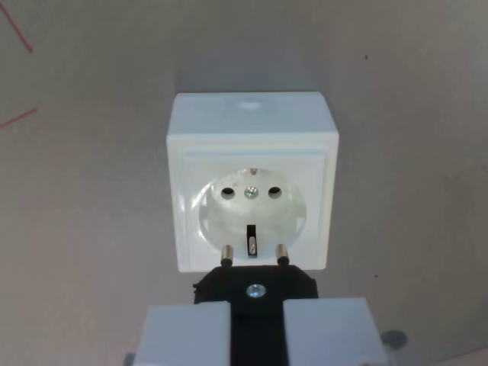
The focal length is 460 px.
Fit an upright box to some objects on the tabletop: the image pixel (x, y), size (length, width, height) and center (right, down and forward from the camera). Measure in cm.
1. white power socket: [252, 174]; [5.9, 5.8, 5.2]; [0.2, -0.4, 19.1] cm

